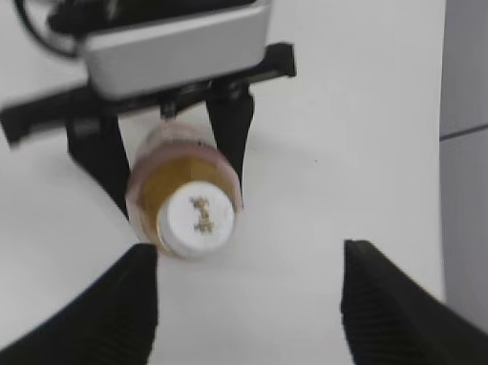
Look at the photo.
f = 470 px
For this image, determine the depth of the white round cap. Give it in millimetres. Answer in a sentence. -> The distance between the lens and the white round cap is 191 millimetres.
Does the white round cap sit on the left-hand side of the gripper in this picture? Return a boolean. -> True
